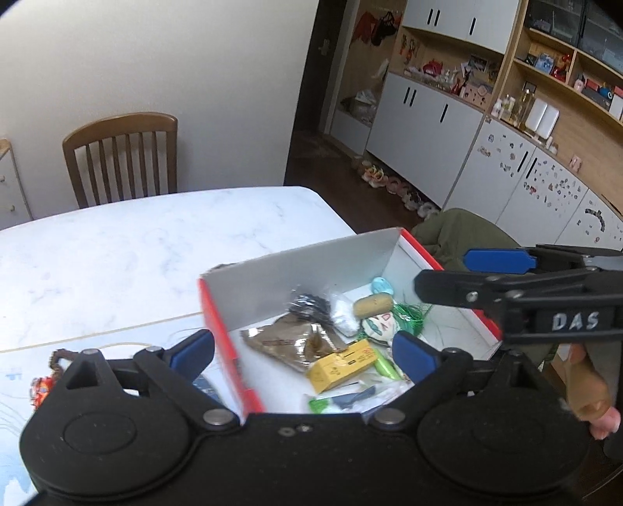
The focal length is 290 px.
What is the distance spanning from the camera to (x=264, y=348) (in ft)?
1.01

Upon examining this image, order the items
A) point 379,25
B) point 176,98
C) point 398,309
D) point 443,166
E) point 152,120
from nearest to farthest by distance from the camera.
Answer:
point 398,309 → point 152,120 → point 176,98 → point 443,166 → point 379,25

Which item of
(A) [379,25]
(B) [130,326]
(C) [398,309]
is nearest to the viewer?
(B) [130,326]

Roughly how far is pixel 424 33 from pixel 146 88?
6.836ft

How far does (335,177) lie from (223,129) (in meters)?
1.37

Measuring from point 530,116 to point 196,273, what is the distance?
2.11m

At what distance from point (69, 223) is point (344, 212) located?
173.1 centimetres

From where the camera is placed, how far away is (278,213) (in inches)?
20.96

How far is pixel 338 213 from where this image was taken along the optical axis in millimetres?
1945

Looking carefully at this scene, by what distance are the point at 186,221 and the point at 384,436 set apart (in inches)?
19.19

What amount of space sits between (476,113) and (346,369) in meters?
1.89

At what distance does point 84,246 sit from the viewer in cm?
38.0

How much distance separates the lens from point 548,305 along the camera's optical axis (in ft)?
0.27

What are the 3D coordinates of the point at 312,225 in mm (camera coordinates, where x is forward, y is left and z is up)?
(528, -11, 74)

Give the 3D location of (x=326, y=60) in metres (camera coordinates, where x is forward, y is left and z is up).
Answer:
(2.398, -0.209, 2.082)

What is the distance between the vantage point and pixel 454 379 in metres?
0.07

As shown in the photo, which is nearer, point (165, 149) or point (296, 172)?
point (165, 149)

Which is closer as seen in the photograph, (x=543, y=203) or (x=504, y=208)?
(x=543, y=203)

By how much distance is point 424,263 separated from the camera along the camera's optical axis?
0.36 metres

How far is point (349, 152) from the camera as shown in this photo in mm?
2659

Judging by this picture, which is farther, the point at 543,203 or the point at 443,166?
the point at 443,166

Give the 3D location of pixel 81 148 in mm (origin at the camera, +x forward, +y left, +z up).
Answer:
(744, 806, 423)

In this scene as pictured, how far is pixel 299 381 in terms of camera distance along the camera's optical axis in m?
0.31
